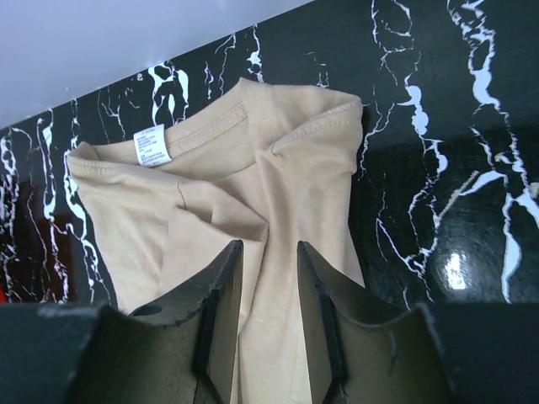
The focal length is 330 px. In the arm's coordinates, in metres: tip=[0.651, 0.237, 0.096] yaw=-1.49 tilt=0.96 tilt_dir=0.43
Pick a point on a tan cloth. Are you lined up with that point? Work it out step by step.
Tan cloth: pixel (258, 172)
Going straight down, the gripper lands at: (314, 237)
Offset right in the image ≈ -0.040 m
Offset up in the image ≈ 0.042 m
Image right, in the arm's axes = (cos(yaw), sin(yaw)) = (cos(-1.49), sin(-1.49)) = (0.081, -0.997)
Image up, in the arm's axes = (-sin(yaw), cos(yaw)) = (0.997, 0.081)
Move = offset right * image right + offset up * image up = -0.040 * (0.081, -0.997) + 0.042 * (0.997, 0.081) = (0.039, 0.043) m
New position = tip + move = (0.651, 0.237) + (0.039, 0.043) = (0.690, 0.280) m
Length of the move = sqrt(0.039^2 + 0.043^2) = 0.058 m
Lined up (within 0.02 m)? 0.058 >= 0.02, so no
